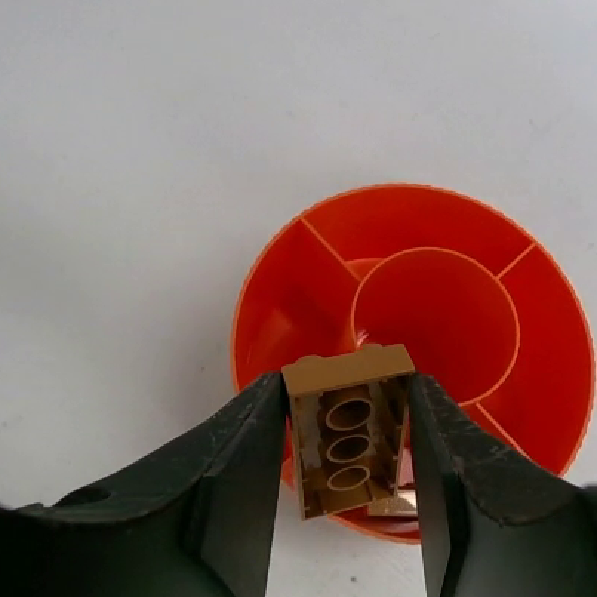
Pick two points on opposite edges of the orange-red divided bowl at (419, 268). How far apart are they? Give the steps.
Actual span ≈ 14.4 cm
Opposite edges: (253, 266), (591, 355)
Span in the image = √((591 − 253)² + (355 − 266)²) = 350 px
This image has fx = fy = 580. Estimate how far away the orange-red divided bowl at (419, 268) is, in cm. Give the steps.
Distance from the camera = focal length × actual span ÷ span in the image = 580 × 14.4 ÷ 350 = 23.9 cm
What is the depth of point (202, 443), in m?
0.10
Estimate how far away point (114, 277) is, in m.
0.32
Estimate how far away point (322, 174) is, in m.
0.36
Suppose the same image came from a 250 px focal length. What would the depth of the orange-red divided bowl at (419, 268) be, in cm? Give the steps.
Distance from the camera = focal length × actual span ÷ span in the image = 250 × 14.4 ÷ 350 = 10.3 cm
